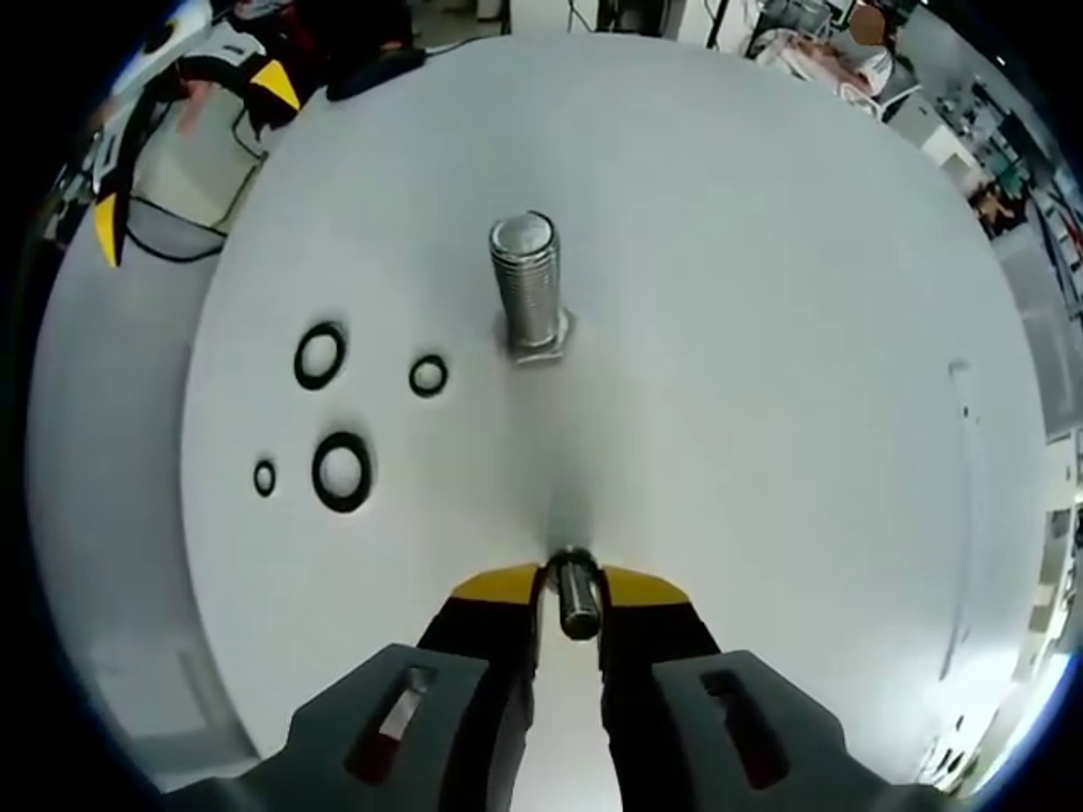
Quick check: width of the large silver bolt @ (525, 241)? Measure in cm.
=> 1.8 cm
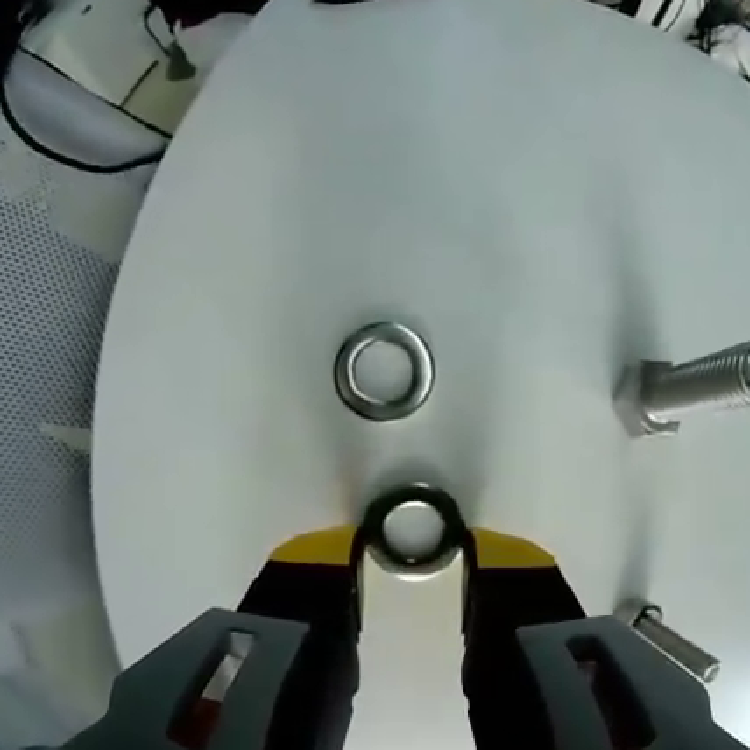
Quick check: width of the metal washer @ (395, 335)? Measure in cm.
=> 3.5 cm
